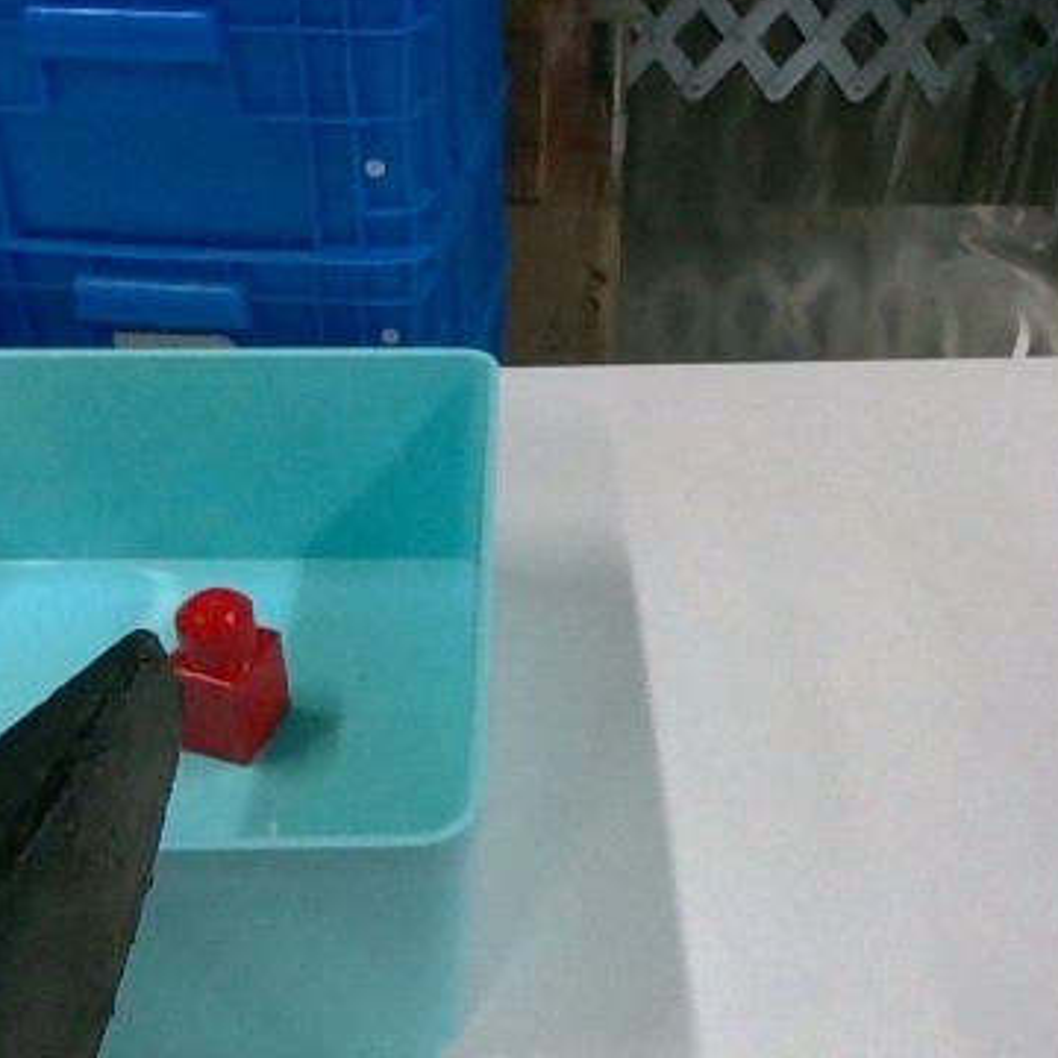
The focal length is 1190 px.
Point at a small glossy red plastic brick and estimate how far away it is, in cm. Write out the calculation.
Location: (230, 659)
Opposite edges: (218, 590), (242, 762)
Size in the image = sqrt((242 - 218)^2 + (762 - 590)^2) = 174 px
Actual size: about 6.0 cm
Depth = focal length * actual size / size in the image = 1190 * 6.0 / 174 = 41.0 cm
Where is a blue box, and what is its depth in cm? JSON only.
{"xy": [236, 110], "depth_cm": 64.6}
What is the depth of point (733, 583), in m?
0.508
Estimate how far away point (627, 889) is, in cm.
37.6
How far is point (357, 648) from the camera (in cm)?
45.8
